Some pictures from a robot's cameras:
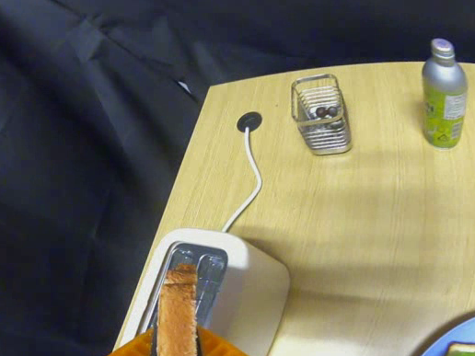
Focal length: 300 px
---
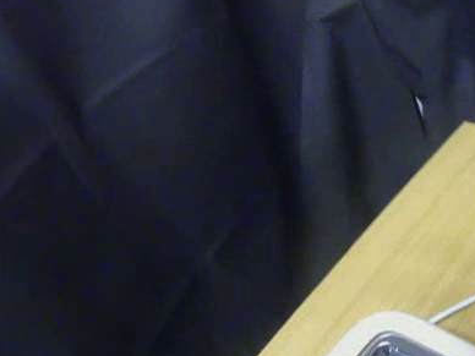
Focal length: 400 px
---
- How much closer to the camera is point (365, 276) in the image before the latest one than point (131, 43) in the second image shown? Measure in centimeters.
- 28.7 cm.
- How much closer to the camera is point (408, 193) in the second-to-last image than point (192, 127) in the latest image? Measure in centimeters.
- 34.1 cm.
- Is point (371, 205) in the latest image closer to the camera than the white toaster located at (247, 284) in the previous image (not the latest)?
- No.
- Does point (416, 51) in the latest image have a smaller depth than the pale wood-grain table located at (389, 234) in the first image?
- No.
